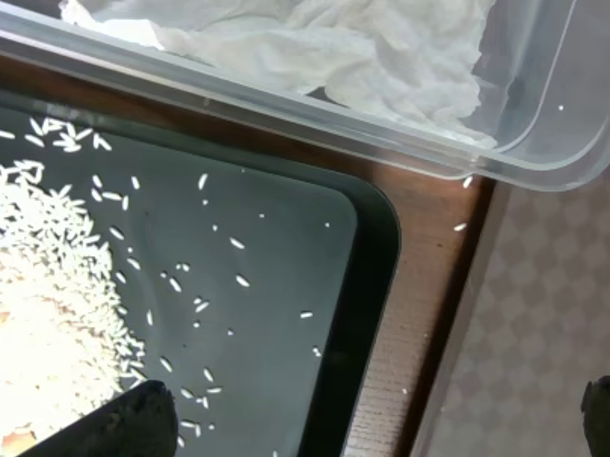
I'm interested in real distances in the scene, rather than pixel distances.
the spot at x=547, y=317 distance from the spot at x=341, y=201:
12 cm
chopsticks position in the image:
not in view
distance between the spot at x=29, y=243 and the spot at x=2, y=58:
7 cm
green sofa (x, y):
no green sofa in this image
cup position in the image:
not in frame
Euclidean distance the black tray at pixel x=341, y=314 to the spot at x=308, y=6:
13 cm
